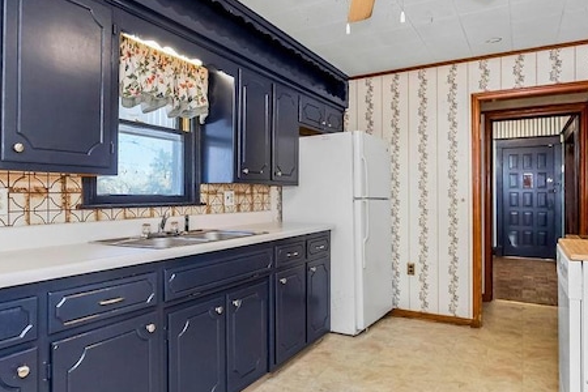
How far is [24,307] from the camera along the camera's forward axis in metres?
1.39

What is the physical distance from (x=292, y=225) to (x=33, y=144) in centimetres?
210

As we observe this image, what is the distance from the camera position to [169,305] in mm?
1950

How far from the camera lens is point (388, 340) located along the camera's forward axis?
350 cm

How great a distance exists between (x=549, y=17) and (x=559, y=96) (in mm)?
1153

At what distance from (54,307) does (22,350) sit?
0.50ft

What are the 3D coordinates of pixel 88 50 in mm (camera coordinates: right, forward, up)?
(-897, 1827, 637)

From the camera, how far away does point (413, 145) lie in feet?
13.4

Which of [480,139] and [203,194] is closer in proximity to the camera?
[203,194]

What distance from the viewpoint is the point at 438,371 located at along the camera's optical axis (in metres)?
2.91

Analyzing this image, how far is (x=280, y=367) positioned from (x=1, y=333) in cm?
190

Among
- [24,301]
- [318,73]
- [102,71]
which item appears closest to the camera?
[24,301]

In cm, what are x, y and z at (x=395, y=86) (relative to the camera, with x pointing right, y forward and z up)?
(99, 415, 107)

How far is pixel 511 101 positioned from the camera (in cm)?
423

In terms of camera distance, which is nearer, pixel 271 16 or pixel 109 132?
pixel 109 132

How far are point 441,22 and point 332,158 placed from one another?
4.26 ft

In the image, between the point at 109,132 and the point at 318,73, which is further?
the point at 318,73

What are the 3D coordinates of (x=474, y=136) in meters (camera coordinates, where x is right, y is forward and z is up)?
(1.63, 3.83, 0.54)

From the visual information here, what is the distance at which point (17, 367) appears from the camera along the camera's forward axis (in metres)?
1.38

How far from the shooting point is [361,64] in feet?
12.9

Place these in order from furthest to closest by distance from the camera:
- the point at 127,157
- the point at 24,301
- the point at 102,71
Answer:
the point at 127,157
the point at 102,71
the point at 24,301

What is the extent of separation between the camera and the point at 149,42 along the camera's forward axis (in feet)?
7.13

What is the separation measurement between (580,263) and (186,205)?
7.07 ft
